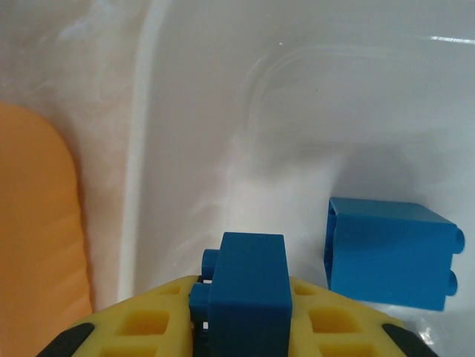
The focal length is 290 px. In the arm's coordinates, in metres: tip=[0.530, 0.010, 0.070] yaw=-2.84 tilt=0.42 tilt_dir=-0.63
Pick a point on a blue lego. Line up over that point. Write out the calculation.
Blue lego: pixel (249, 294)
Where the gripper would land: (239, 292)
Gap right in the image ~ 0.008 m
Gap up in the image ~ 0.013 m
Image right, in the arm's axes = (cos(yaw), sin(yaw)) = (cos(-2.84), sin(-2.84)) = (-0.955, -0.297)
Image up, in the arm's axes = (-sin(yaw), cos(yaw)) = (0.297, -0.955)
Move = gap right * image right + gap up * image up = 0.008 * (-0.955, -0.297) + 0.013 * (0.297, -0.955) = (-0.004, -0.015) m
New position = tip + move = (0.530, 0.010) + (-0.004, -0.015) = (0.526, -0.005) m
Distance to move = sqrt((-0.004)**2 + (-0.015)**2) = 0.016 m
Lined up already (within 0.02 m)? 0.016 < 0.02, so yes
